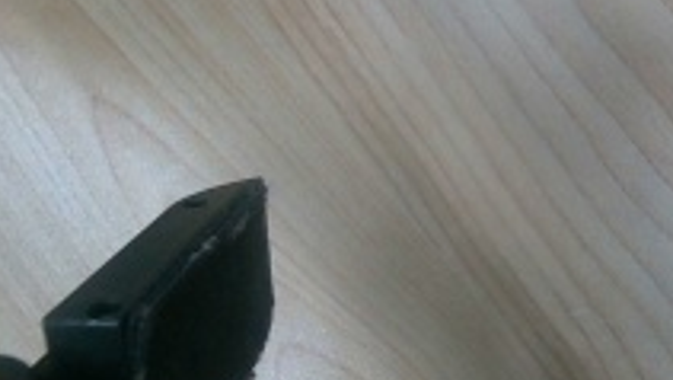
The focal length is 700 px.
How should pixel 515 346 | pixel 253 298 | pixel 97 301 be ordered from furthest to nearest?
pixel 515 346 > pixel 253 298 > pixel 97 301

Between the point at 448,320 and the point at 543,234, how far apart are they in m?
0.032

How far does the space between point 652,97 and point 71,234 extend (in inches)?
5.77

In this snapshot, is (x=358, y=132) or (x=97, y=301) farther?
(x=358, y=132)

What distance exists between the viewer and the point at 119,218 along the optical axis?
6.96 inches

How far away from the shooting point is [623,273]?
0.164 m

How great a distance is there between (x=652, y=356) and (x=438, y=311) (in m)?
0.054

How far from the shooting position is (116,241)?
0.578ft

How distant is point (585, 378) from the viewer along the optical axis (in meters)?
0.162

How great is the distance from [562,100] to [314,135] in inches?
2.49

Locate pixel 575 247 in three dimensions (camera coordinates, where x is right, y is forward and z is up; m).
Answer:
(0.060, 0.166, -0.014)

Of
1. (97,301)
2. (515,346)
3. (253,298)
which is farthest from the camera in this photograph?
(515,346)

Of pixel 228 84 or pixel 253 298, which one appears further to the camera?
pixel 228 84

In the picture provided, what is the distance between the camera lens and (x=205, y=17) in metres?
0.181

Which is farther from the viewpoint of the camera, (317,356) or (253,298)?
(317,356)

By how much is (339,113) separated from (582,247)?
69 millimetres

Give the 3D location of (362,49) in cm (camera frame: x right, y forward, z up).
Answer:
(0.7, 17.6, 3.5)

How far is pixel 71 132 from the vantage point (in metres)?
0.180

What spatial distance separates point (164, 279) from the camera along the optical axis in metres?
0.076

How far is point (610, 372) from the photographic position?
162 millimetres

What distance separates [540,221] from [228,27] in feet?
0.301

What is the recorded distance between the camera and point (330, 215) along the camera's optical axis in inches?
6.77

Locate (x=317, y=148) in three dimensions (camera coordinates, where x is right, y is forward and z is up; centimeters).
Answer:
(-0.4, 17.4, 1.0)
